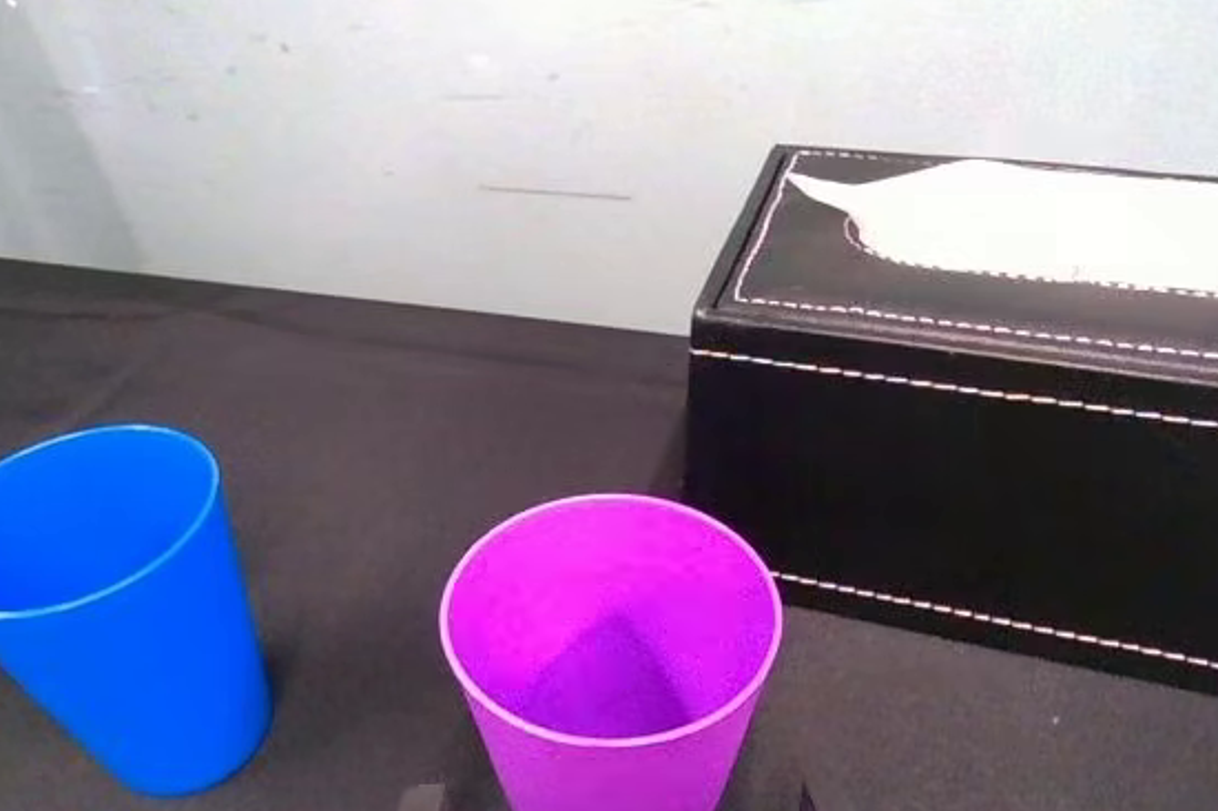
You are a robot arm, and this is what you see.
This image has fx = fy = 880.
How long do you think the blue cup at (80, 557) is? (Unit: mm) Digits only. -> 91
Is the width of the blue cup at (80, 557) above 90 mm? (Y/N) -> N
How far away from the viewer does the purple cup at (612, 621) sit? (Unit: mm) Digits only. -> 207
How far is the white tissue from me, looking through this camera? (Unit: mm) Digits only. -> 235
